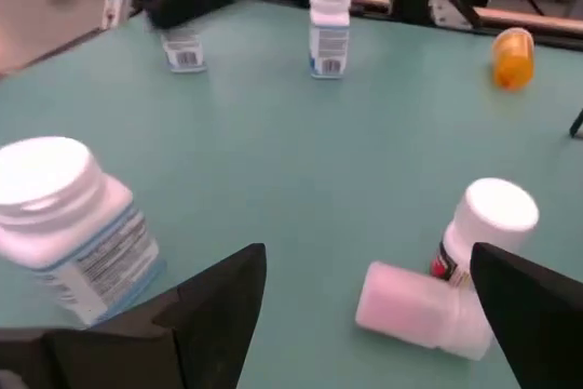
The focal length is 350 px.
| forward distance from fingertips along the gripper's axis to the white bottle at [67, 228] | 28 millimetres |
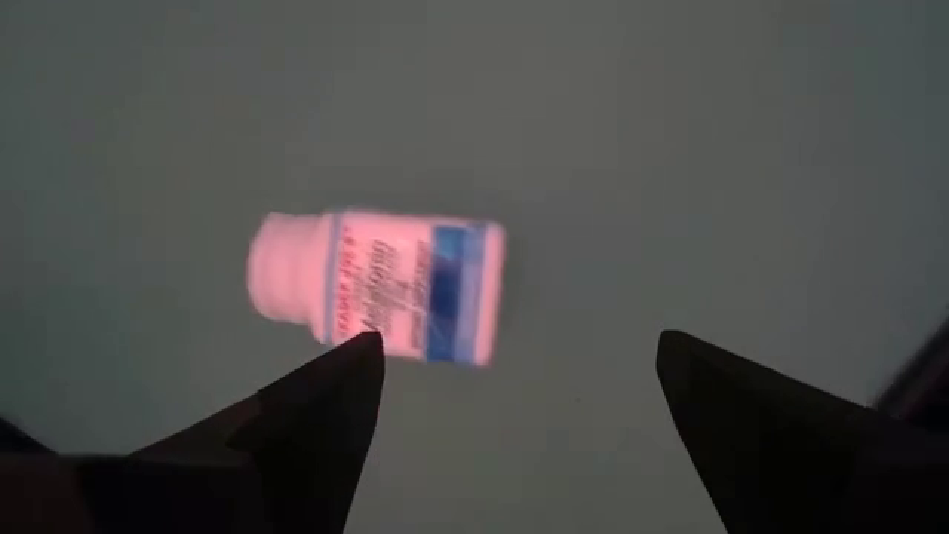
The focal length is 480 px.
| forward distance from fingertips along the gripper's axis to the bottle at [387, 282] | 46 millimetres |
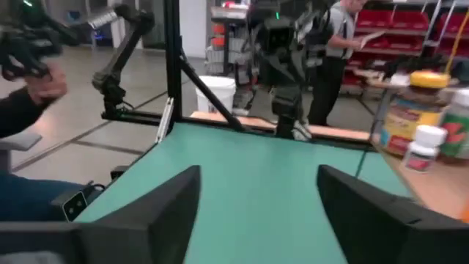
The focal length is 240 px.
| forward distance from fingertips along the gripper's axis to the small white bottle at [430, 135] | 218 millimetres |
